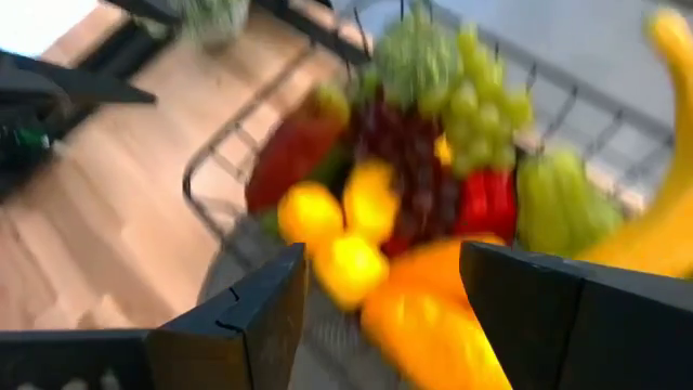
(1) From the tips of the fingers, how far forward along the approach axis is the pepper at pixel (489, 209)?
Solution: Approx. 14.0 centimetres.
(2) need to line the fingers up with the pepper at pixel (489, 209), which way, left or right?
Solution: Right.
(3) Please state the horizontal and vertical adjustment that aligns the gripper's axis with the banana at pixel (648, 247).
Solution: Right by 14.4 centimetres; down by 3.4 centimetres.
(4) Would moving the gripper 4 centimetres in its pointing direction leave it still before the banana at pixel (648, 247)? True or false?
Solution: True.
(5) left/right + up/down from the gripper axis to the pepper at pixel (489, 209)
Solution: Right by 8.9 centimetres; down by 4.3 centimetres.
